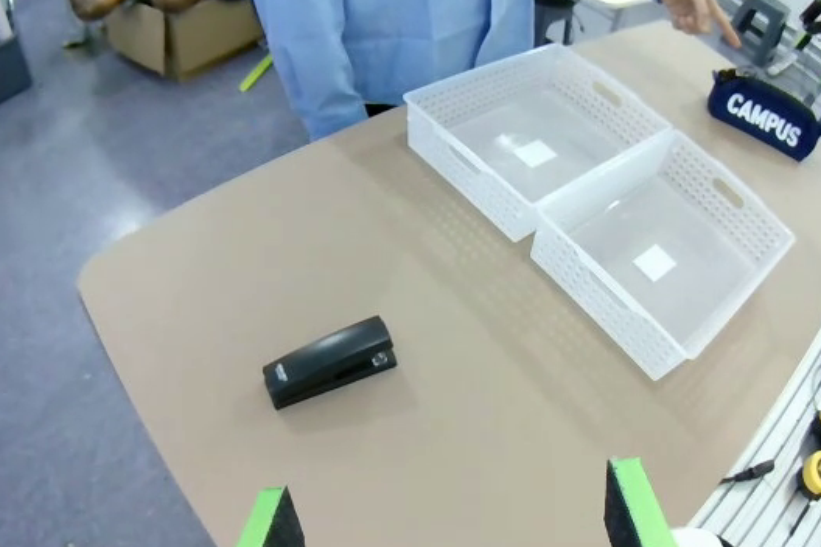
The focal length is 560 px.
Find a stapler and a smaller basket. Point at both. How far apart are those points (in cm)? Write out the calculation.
Stapler: pixel (330, 362), depth ~ 47.6 cm
Smaller basket: pixel (524, 142), depth ~ 70.7 cm
Offset across the image ~ 35.1 cm
Depth offset = 70.7 - 47.6 = 23.1 cm
Distance = sqrt(offset across the image**2 + depth offset**2) = sqrt(35.1**2 + 23.1**2) = 42.0 cm
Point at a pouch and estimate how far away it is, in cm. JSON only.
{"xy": [765, 115], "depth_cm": 77.6}
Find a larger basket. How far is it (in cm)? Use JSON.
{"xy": [666, 250], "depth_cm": 63.8}
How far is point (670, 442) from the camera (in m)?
0.51
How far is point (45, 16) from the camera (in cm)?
250.5
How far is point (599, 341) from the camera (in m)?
0.56
